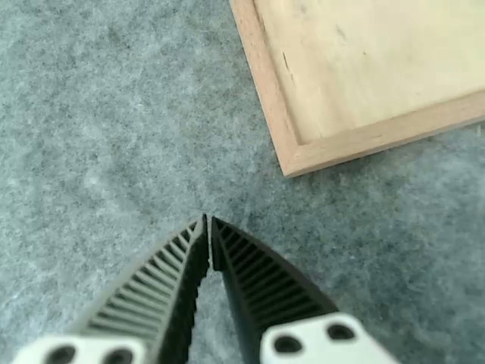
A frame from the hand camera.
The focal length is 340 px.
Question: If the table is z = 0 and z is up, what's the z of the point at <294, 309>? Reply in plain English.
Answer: It's 1.8in up.

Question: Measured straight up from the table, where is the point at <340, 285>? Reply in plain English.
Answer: Its height is 0.0in.

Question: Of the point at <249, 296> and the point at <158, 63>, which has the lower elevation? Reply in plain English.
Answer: It's the point at <158, 63>.

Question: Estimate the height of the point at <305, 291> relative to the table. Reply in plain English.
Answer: It's 1.6in up.

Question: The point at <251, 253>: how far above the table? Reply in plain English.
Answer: Its height is 1.1in.

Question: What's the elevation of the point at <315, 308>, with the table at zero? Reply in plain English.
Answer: Its height is 1.8in.

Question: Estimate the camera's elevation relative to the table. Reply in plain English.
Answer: It's 5.3in up.

